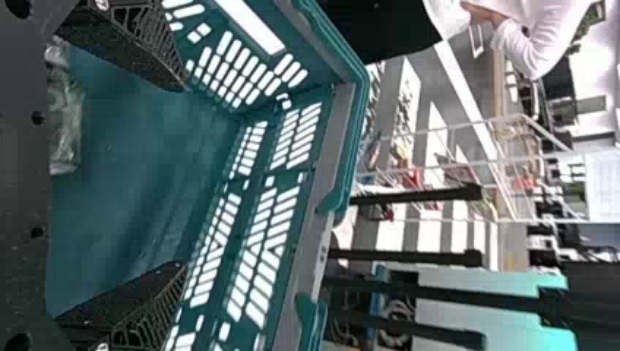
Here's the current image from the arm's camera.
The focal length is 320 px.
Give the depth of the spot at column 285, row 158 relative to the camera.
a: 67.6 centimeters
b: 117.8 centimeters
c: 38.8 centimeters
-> c
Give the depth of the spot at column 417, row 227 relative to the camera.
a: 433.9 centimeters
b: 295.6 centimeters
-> b
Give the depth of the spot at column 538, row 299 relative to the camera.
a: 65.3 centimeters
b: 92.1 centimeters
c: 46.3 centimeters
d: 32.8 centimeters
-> b
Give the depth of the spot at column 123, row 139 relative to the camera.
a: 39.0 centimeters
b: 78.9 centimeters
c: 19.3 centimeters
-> a
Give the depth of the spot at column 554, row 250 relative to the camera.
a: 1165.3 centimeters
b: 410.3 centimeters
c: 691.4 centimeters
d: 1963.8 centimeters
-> c
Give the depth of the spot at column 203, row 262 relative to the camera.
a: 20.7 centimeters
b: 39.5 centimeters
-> b
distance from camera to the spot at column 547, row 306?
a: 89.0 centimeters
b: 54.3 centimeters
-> a
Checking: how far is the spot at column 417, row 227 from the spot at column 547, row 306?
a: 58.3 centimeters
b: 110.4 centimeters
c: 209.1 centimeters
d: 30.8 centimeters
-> c
